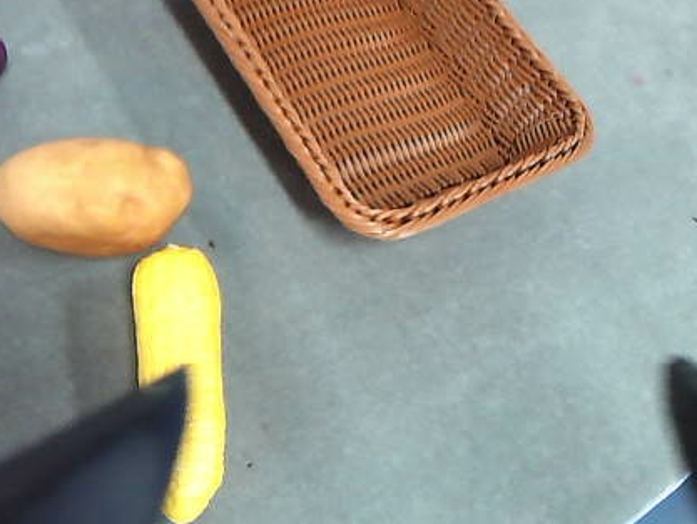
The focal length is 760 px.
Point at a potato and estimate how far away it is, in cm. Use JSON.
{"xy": [94, 196], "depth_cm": 37.2}
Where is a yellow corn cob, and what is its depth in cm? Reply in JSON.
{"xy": [176, 287], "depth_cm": 37.6}
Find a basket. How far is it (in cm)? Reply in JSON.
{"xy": [398, 79], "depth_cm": 54.0}
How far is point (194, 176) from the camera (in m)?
0.459
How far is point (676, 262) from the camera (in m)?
0.537
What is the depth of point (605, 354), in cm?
48.1
